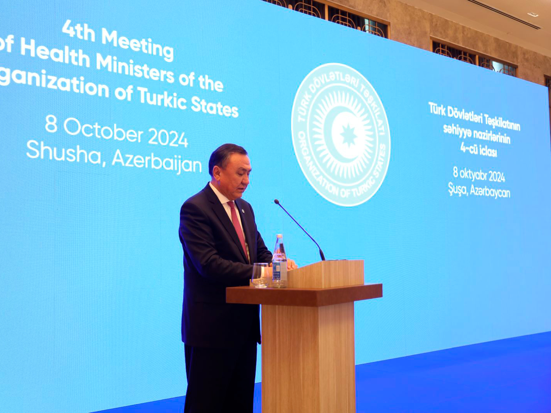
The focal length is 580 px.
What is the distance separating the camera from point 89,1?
3.90 metres

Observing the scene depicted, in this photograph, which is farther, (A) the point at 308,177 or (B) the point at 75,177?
(A) the point at 308,177

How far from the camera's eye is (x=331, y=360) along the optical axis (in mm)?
2244

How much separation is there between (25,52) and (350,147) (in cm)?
297

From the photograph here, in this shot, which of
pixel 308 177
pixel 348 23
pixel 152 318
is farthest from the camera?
pixel 348 23

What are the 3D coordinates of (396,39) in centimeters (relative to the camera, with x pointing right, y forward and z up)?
(159, 766, 220)

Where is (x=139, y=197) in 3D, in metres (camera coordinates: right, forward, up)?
(-0.96, 4.07, 0.06)

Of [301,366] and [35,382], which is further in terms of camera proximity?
[35,382]

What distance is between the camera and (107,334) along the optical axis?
12.6ft

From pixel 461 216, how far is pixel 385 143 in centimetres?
150

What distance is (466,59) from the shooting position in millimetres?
8968

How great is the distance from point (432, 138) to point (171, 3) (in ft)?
11.1

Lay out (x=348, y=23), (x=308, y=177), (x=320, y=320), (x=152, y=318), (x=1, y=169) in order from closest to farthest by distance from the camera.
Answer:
(x=320, y=320) → (x=1, y=169) → (x=152, y=318) → (x=308, y=177) → (x=348, y=23)

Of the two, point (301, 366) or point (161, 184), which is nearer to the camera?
point (301, 366)

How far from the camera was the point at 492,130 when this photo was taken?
7.24m

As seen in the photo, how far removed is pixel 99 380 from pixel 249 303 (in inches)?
74.8

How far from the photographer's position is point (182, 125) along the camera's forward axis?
4.32 metres

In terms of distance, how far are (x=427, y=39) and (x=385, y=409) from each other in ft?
19.3

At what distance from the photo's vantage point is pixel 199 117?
4420 mm

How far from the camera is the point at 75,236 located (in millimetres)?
3737

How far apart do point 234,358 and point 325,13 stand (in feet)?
17.2

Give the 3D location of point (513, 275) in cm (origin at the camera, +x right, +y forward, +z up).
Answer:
(295, 724, -86)

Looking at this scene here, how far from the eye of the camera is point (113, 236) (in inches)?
155
